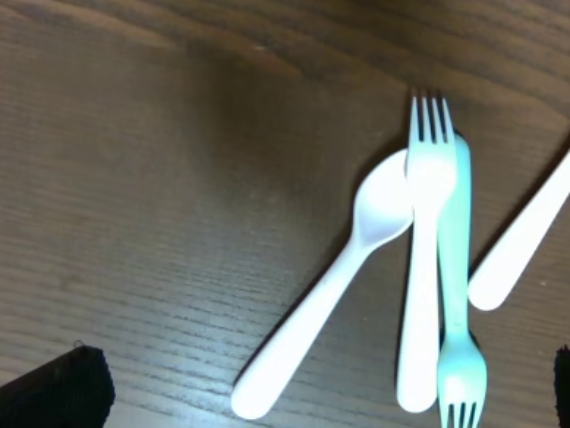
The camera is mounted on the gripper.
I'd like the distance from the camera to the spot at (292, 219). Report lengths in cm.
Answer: 24.2
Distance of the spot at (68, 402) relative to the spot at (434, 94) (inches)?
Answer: 8.5
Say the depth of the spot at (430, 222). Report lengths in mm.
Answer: 235
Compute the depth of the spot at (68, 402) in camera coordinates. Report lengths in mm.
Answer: 87
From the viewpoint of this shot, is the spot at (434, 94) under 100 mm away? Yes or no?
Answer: No.
